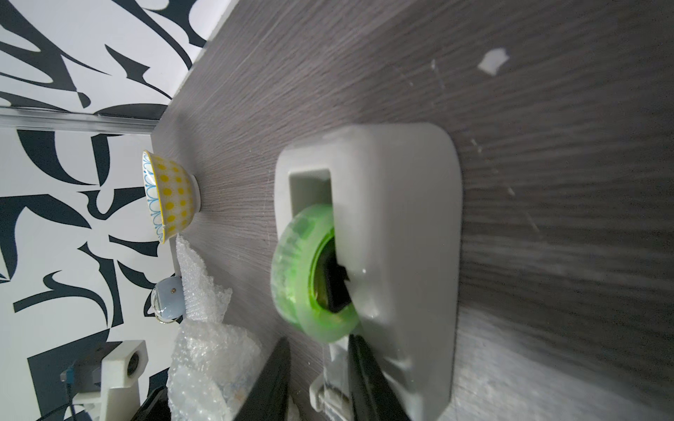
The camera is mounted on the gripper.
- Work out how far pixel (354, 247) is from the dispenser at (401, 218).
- 1.6 centimeters
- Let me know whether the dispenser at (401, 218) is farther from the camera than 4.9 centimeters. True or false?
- True
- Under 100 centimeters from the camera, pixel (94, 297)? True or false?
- True
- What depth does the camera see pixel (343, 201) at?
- 6.8 centimeters
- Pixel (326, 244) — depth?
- 7.4 centimeters
